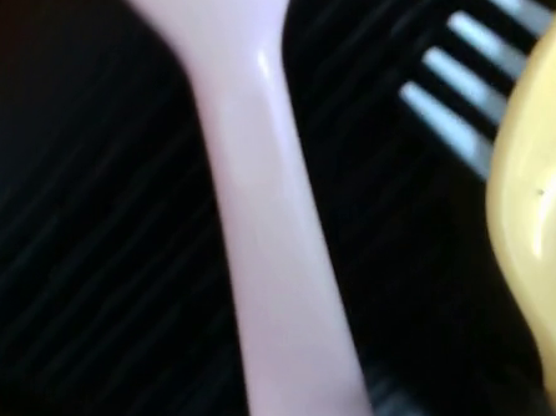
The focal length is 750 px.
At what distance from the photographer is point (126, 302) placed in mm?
137

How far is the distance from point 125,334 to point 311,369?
1.37 inches

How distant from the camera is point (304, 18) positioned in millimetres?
125

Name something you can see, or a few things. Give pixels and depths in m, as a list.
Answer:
- pink spoon (259, 224): 0.132 m

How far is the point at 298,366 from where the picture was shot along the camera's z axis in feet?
0.430

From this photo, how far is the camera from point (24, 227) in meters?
0.136

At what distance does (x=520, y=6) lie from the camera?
4.88 inches

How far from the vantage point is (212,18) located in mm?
129

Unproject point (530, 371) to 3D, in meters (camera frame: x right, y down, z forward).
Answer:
(0.046, 0.030, 0.138)

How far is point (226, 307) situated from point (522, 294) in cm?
5.1

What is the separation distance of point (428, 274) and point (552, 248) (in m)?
0.021

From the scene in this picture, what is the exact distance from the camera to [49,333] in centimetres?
13.7

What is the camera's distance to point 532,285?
0.127 metres

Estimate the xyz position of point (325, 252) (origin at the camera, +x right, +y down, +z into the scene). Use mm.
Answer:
(9, 8, 133)

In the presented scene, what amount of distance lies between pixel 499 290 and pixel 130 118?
0.239 feet
